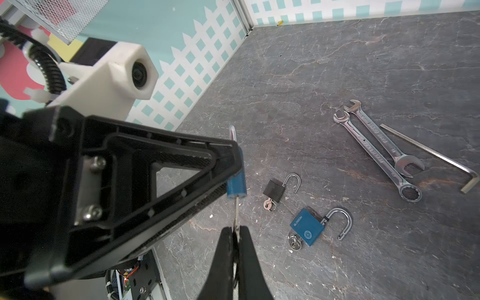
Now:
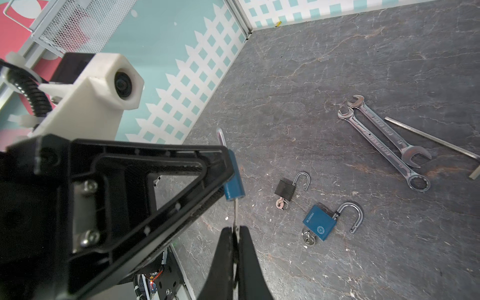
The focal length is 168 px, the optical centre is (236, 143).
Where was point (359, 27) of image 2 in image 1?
[360, 32]
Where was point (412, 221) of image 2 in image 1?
[401, 232]
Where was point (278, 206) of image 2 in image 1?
[266, 207]
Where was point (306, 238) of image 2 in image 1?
[292, 242]
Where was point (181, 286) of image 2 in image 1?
[157, 284]
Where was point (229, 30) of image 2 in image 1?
[230, 24]
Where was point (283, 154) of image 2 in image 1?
[275, 154]
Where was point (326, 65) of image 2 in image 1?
[325, 67]
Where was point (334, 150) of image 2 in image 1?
[327, 154]
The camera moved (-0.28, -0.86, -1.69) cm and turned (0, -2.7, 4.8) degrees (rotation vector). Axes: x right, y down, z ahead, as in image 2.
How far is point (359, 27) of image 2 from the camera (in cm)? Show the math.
Same point in image 1: (360, 32)
Lens distortion: small, but non-square pixels can throw off triangulation
Estimated depth ≈ 38.4 cm
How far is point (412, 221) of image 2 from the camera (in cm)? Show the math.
Same point in image 1: (401, 232)
Lens distortion: small, but non-square pixels can throw off triangulation
Estimated depth ≈ 21.7 cm
